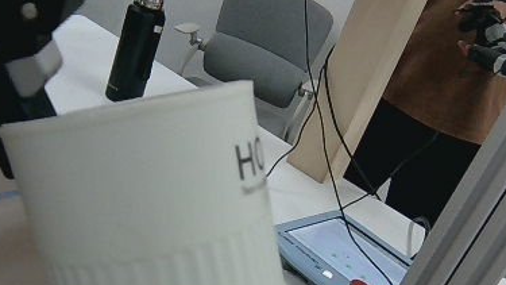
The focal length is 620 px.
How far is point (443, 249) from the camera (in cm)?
47.8
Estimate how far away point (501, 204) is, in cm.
44.7
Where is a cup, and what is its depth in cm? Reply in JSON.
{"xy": [145, 193], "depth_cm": 18.4}
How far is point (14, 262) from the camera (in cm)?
54.7
